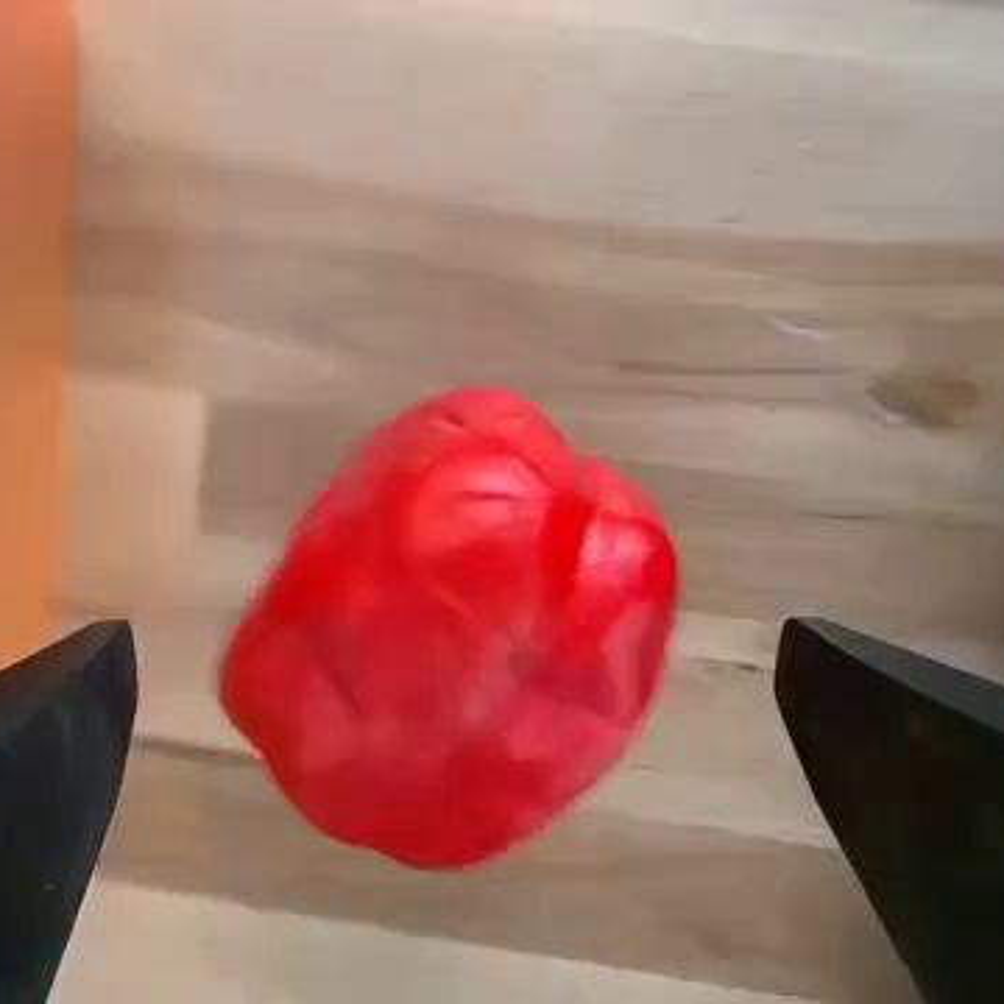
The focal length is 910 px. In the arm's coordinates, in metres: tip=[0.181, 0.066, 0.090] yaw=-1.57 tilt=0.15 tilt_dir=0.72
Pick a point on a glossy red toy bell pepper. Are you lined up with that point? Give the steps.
Glossy red toy bell pepper: at (453, 626)
Spot straight below the gripper: (478, 574)
Gap right in the image: about -0.004 m
Gap up in the image: about -0.008 m
Image right, in the arm's axes = (cos(yaw), sin(yaw)) = (cos(-1.57), sin(-1.57)) = (0.001, -1.000)
Image up, in the arm's axes = (-sin(yaw), cos(yaw)) = (1.000, 0.001)
Move = gap right * image right + gap up * image up = -0.004 * (0.001, -1.000) + (-0.008) * (1.000, 0.001) = (-0.008, 0.004) m
New position = tip + move = (0.181, 0.066) + (-0.008, 0.004) = (0.173, 0.070) m
Distance to move = sqrt((-0.008)^2 + 0.004^2) = 0.009 m
Lined up (within 0.02 m)? 0.009 < 0.02, so yes
